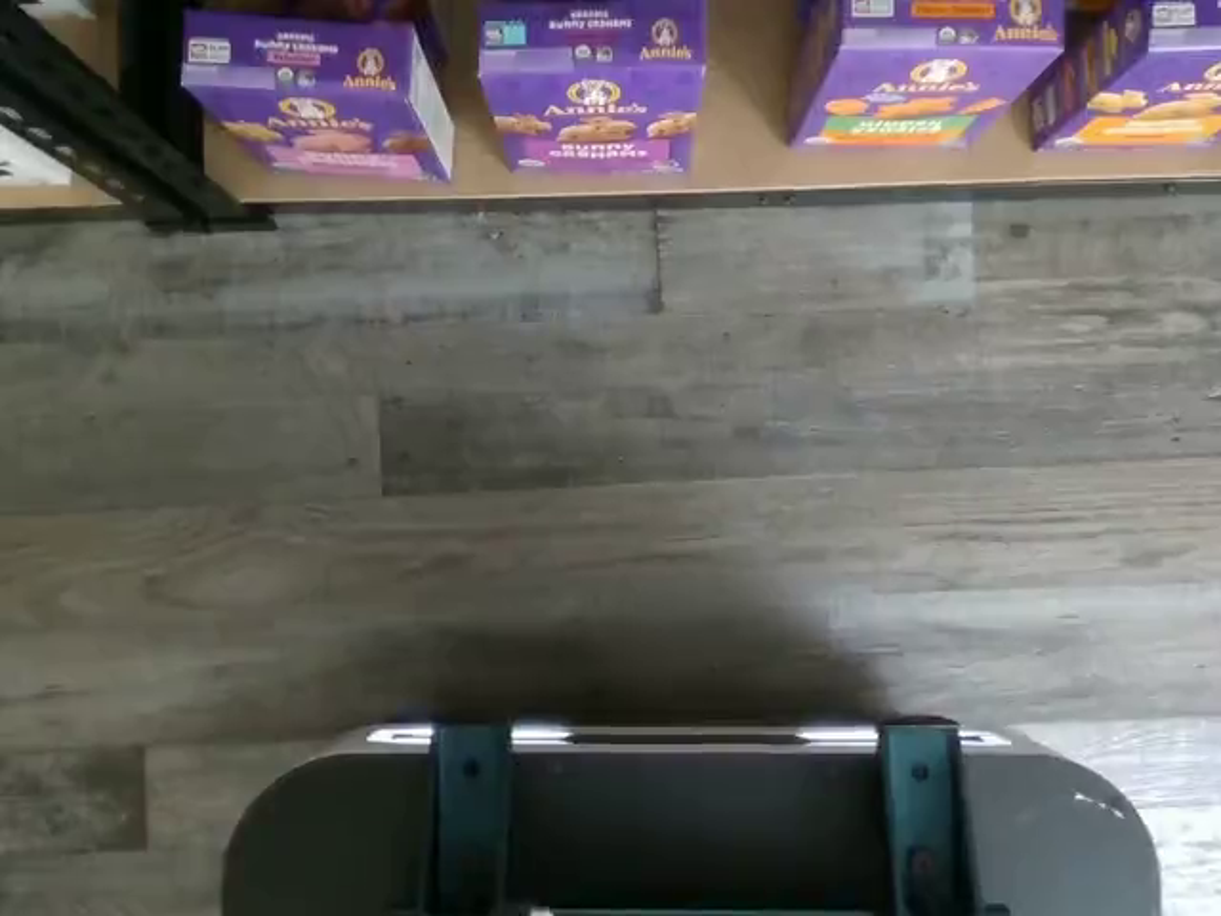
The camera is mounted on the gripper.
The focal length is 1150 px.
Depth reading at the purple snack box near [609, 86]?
28.5 inches.
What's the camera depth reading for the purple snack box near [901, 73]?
29.2 inches.
